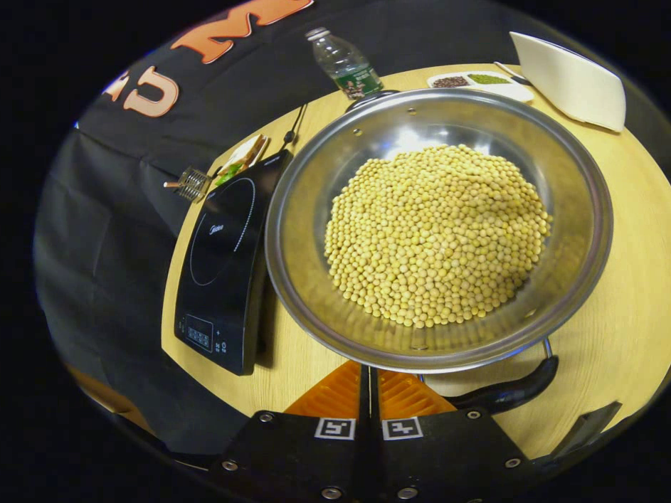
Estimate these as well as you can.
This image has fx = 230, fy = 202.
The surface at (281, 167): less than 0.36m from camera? yep
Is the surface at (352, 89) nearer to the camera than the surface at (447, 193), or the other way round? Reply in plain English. It's the surface at (447, 193).
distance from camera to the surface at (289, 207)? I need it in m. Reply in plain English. It's 0.22m away.
